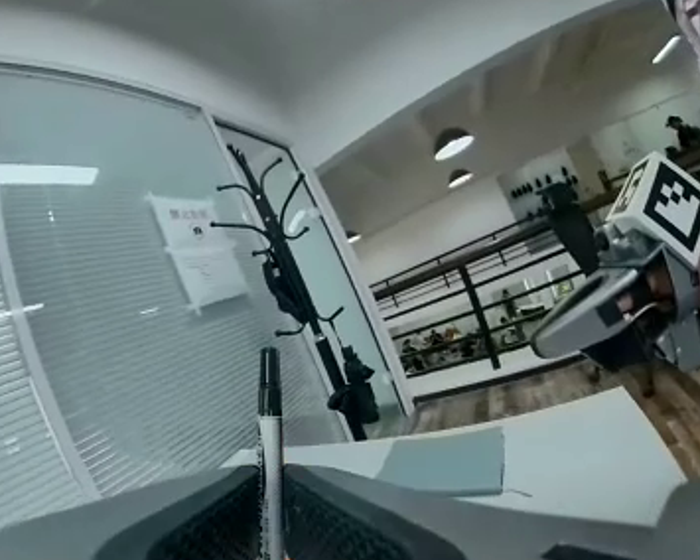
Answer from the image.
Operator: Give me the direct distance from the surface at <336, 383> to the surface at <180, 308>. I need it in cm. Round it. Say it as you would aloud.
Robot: Sixty-one centimetres
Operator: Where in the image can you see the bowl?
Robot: No bowl in view
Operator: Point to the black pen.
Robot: <267, 468>
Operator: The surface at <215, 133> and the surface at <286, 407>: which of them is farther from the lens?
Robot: The surface at <215, 133>
